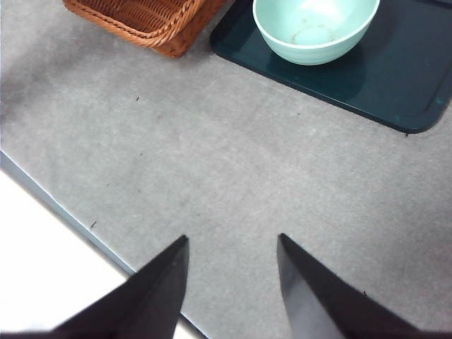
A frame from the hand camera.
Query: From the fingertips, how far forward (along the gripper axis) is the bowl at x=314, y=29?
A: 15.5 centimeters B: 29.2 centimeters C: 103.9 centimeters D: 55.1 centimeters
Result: B
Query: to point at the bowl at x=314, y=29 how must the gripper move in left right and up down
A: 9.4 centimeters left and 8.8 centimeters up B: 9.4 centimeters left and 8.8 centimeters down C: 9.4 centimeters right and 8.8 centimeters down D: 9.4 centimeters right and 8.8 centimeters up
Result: D
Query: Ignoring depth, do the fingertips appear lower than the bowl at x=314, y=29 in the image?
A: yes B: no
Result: A
